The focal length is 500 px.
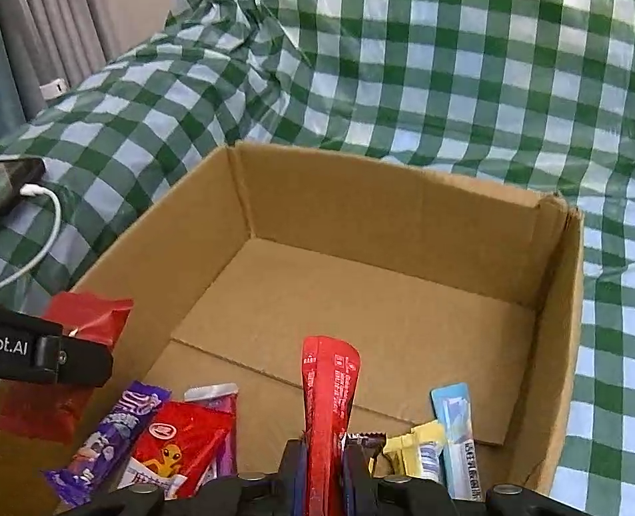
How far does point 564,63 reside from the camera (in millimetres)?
510

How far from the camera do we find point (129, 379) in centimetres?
34.0

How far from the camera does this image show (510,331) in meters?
0.349

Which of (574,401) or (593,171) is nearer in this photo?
(574,401)

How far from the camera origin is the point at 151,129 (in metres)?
0.467

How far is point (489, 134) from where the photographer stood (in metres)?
0.573

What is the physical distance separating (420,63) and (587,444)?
1.557 feet

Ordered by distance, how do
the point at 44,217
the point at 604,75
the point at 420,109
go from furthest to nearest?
the point at 420,109, the point at 604,75, the point at 44,217

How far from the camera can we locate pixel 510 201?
0.319 metres

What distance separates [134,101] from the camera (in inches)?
18.61

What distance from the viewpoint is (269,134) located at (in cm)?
60.6

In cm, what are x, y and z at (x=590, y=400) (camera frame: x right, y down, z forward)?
(20.6, 10.0, 32.4)

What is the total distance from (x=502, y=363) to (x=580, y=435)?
8.0 centimetres

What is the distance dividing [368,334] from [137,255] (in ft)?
0.580

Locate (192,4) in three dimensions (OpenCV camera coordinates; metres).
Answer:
(-0.204, -0.429, 0.739)

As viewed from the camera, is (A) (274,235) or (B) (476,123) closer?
(A) (274,235)

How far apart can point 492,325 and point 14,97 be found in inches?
33.38

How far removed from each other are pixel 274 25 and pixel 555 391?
57.0 cm

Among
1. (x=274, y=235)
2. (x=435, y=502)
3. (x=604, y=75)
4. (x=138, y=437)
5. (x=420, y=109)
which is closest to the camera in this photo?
(x=435, y=502)

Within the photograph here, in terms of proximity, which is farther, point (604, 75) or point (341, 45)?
point (341, 45)

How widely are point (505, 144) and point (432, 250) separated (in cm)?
26.3

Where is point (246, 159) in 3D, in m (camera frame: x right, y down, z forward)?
(-0.059, -0.083, 0.408)

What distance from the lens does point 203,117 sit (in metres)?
0.523
